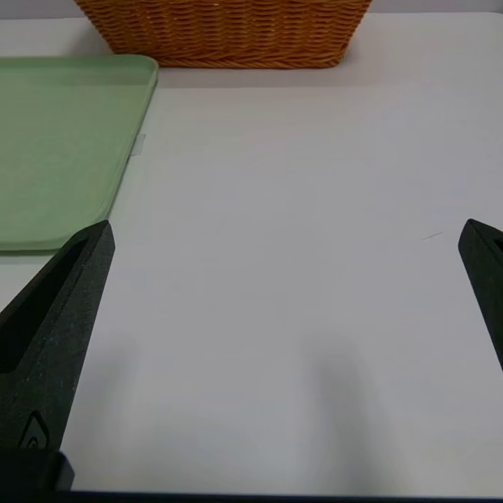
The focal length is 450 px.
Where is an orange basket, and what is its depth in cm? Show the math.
Position in the image: (206, 33)
Endpoints: (100, 34), (352, 34)
Size in pixels = 352 - 100 = 252 px
Physical size ≈ 23.1 cm
Depth = focal length * physical size / size in pixels = 450 * 23.1 / 252 = 41.2 cm
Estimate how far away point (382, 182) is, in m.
0.304
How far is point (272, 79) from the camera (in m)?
0.422
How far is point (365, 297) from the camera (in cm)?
23.4
